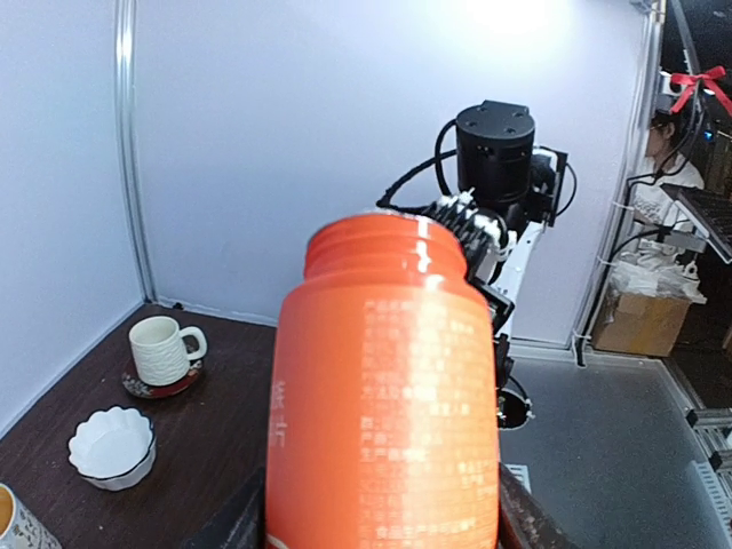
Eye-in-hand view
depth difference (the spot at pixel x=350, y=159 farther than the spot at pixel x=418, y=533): 24.3 inches
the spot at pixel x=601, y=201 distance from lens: 24.6 inches
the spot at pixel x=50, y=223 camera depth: 21.3 inches
